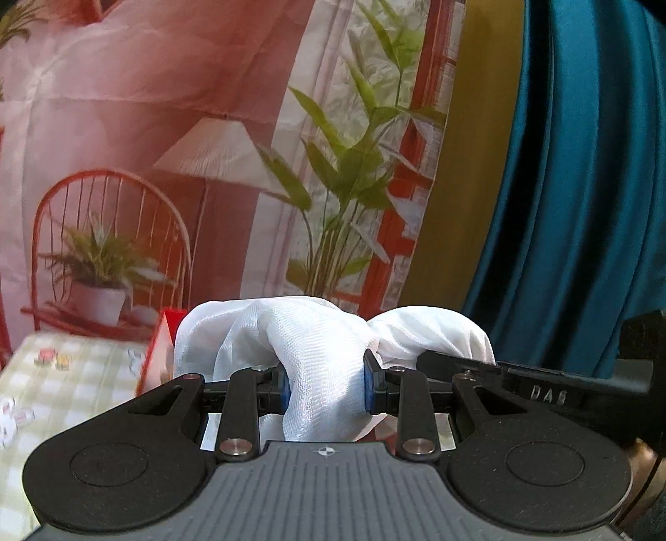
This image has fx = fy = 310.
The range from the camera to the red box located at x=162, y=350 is 33.2 centimetres.
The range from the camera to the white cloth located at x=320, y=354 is 12.4 centimetres.
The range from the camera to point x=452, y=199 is 70.2 centimetres.
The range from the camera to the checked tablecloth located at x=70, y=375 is 34.5 centimetres.
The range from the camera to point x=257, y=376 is 9.9 centimetres.
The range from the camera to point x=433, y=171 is 65.9 centimetres.
